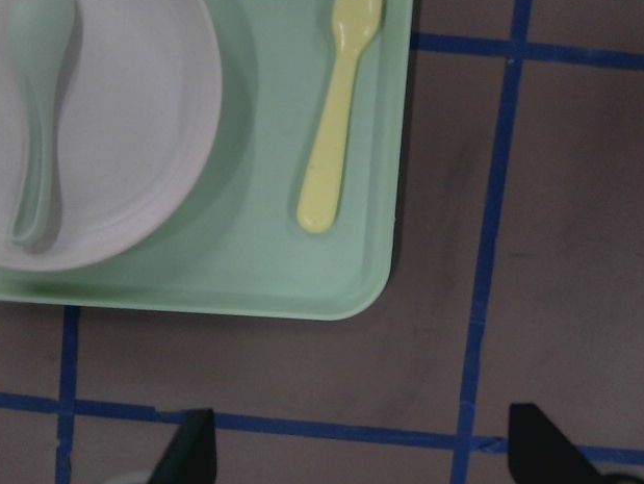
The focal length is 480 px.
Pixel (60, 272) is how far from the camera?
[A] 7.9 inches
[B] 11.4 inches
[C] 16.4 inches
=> B
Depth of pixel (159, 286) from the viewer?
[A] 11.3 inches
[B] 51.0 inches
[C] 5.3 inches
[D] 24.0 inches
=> A
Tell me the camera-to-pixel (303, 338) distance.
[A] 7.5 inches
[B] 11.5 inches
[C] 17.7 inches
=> B
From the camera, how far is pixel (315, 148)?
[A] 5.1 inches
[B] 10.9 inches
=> B
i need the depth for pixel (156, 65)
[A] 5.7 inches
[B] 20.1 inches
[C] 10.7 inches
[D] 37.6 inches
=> C
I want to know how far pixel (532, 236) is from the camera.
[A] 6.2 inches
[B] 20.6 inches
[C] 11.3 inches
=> C
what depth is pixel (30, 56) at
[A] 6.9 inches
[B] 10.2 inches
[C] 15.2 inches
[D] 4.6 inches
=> B
